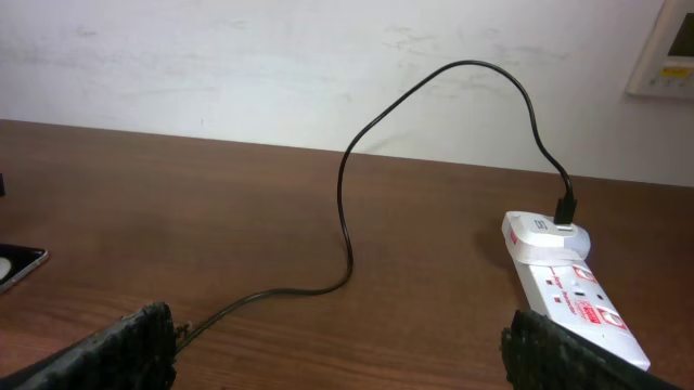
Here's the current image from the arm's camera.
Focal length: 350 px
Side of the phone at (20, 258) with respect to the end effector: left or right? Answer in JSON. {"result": "left"}
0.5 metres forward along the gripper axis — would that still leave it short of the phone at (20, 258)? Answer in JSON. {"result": false}
